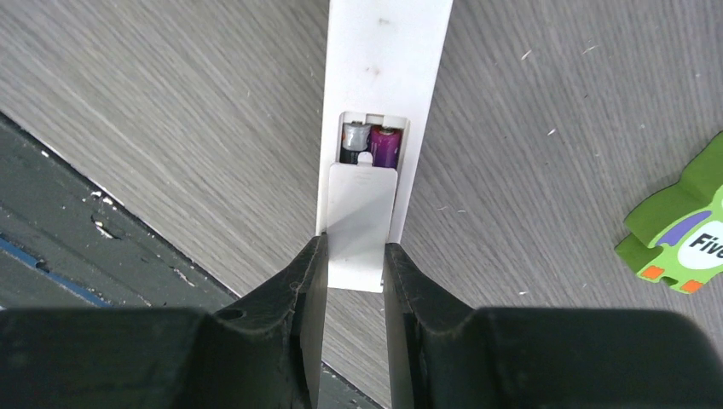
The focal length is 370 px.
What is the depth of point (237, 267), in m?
0.187
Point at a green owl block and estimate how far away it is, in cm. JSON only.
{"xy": [671, 247], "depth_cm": 16.1}
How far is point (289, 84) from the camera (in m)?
0.137
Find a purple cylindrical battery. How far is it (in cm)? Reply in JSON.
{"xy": [384, 138], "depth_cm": 12.5}
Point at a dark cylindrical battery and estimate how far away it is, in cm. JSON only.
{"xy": [355, 131], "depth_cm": 12.4}
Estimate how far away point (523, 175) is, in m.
0.160
